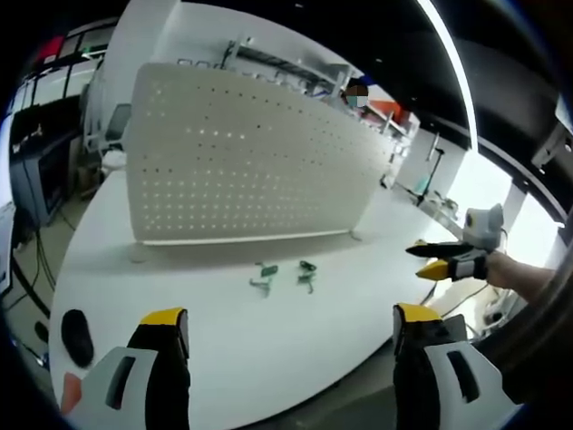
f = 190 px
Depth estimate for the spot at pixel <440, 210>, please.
Approx. 2.58 m

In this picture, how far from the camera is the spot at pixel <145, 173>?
Approx. 0.28 m

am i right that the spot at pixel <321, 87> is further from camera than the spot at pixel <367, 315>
Yes

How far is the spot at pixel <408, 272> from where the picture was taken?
Approx. 0.58 m

